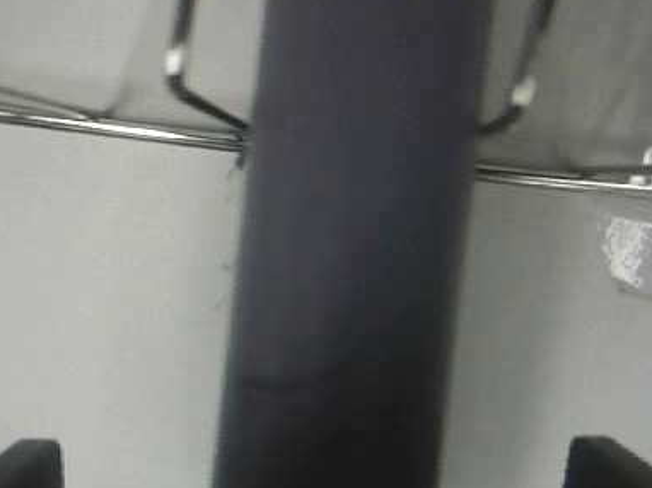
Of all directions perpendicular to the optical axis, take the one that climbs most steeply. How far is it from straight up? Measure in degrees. ~82°
